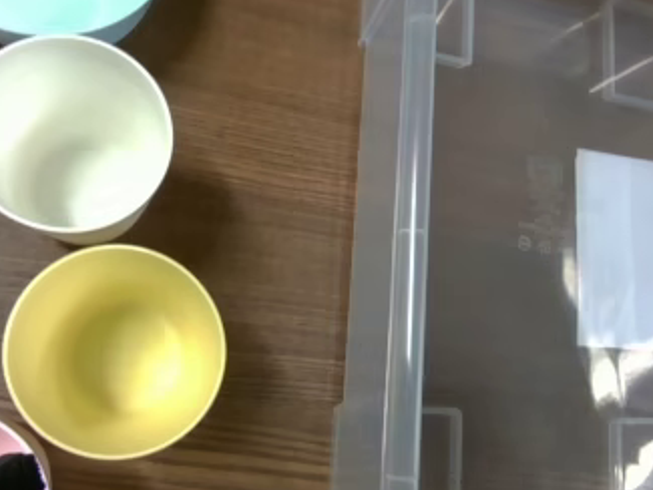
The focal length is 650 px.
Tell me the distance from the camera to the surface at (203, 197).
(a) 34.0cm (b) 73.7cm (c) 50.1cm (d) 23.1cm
a
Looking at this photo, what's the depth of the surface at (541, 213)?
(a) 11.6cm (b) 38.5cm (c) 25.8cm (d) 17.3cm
b
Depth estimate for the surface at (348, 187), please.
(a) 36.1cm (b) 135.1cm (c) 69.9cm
a
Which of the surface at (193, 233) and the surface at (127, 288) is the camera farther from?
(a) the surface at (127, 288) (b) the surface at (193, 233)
b
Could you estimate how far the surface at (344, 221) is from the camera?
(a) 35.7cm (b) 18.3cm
a
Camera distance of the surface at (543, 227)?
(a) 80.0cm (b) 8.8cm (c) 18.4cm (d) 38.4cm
d
